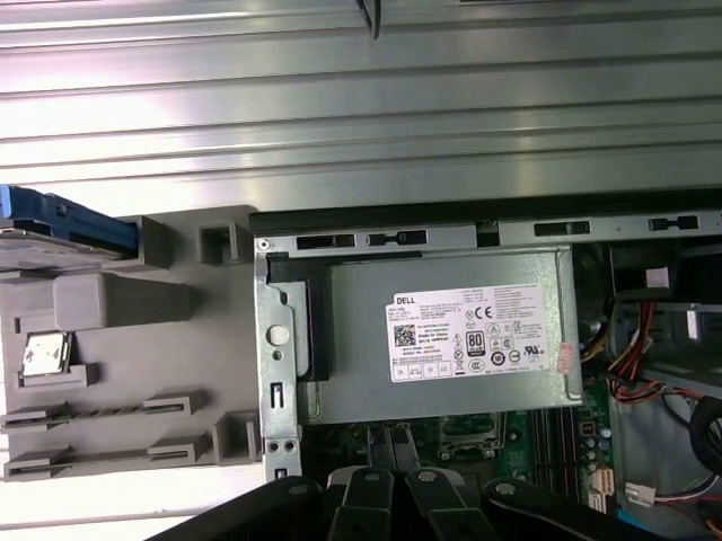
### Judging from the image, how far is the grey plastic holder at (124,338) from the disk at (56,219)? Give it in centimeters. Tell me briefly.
The distance from the grey plastic holder at (124,338) to the disk at (56,219) is 14.9 centimeters.

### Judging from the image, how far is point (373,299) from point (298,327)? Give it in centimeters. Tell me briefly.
The distance from point (373,299) to point (298,327) is 3.9 centimeters.

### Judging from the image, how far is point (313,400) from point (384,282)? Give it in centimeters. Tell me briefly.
The distance from point (313,400) to point (384,282) is 6.6 centimeters.

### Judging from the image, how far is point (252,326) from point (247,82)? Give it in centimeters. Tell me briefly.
The distance from point (252,326) to point (247,82) is 20.8 centimeters.

